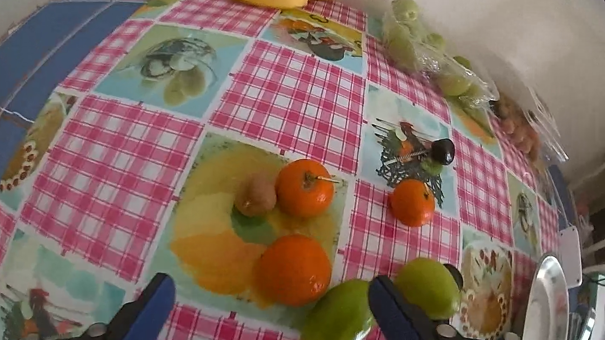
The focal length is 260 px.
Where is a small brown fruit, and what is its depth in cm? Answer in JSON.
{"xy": [255, 199], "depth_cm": 15.5}
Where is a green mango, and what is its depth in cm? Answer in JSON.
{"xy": [340, 319], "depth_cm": 12.8}
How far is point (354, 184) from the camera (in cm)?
19.8
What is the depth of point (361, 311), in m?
0.130
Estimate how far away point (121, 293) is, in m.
0.138
